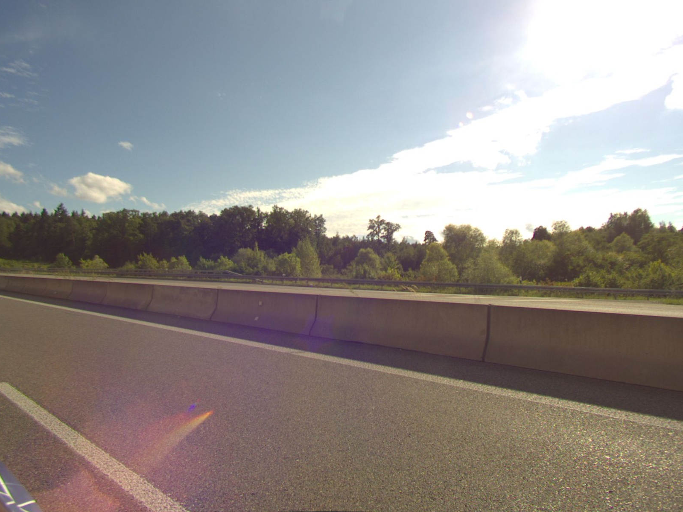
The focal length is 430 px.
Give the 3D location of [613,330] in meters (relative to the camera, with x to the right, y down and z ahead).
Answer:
(3.37, 0.90, 5.39)

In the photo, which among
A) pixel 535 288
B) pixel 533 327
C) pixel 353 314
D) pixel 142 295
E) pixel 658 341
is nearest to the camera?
pixel 658 341

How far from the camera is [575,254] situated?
157 ft

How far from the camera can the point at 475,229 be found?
4727 cm

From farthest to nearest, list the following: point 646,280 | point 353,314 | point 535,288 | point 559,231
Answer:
point 559,231 → point 646,280 → point 535,288 → point 353,314

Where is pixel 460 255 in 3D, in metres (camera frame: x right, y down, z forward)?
(12.73, -0.01, 45.90)

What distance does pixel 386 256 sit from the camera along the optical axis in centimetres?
5431

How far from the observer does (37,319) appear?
11185 mm

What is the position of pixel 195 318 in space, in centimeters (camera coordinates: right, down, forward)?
(-375, 157, 1087)

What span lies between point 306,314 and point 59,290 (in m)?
15.2

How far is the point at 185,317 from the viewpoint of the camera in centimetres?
1120

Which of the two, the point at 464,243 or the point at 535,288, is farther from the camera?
the point at 464,243

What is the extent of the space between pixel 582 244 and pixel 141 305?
182 feet

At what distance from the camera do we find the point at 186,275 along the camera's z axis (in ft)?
157

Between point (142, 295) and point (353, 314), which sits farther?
point (142, 295)

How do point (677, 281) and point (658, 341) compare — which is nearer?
point (658, 341)

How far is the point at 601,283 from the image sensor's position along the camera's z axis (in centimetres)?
3157

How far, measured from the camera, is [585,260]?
147ft

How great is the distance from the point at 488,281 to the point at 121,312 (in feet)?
89.3

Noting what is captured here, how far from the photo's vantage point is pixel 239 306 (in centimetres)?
1019

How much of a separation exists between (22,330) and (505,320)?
997cm

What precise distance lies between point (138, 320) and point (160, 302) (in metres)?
1.68

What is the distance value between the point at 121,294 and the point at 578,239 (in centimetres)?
5468
